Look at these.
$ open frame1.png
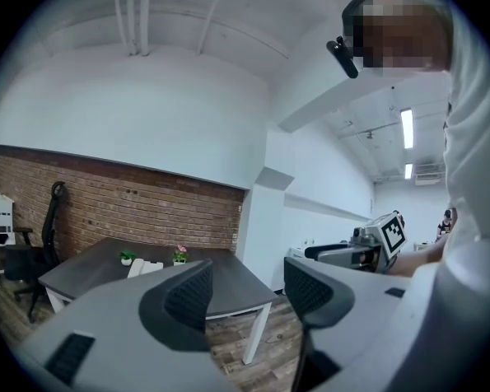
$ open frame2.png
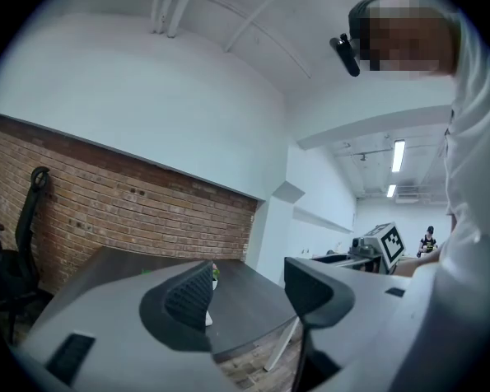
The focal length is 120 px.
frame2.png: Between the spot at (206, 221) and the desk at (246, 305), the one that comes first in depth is the desk at (246, 305).
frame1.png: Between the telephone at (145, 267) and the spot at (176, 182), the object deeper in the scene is the spot at (176, 182).
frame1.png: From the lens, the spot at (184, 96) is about 99 cm away.
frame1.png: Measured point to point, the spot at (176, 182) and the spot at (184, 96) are 89 cm apart.
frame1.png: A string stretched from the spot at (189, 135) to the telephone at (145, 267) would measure 106 cm.
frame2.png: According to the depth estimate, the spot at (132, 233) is 71 cm from the camera.
